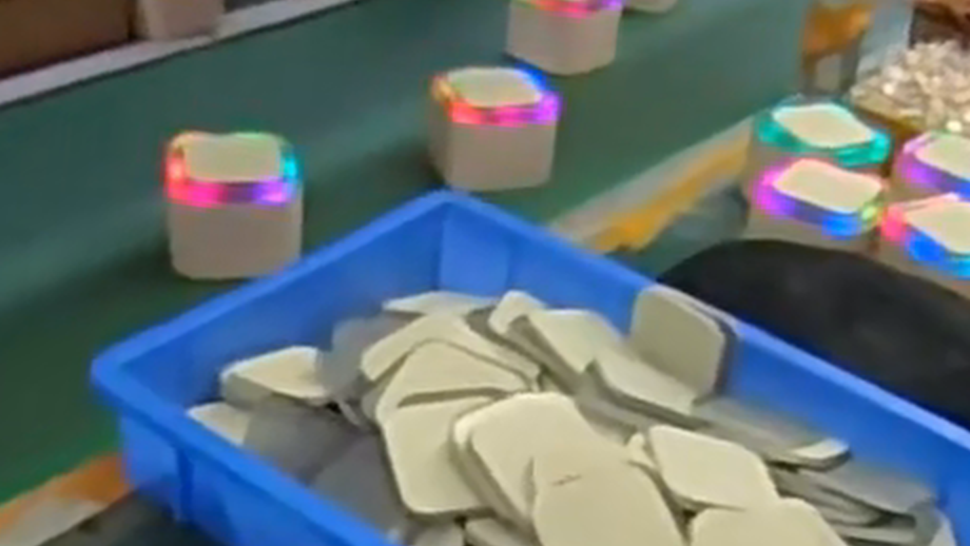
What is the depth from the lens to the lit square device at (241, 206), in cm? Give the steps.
Opposite edges: (235, 131), (234, 281)
Real size across the view ≈ 10.3 cm
Size in the image = √((235 − 234)² + (281 − 131)²) = 150 px
Focal length ≈ 1480 px
Distance from the camera = focal length × real size / size in the image = 1480 × 10.3 / 150 = 101.6 cm
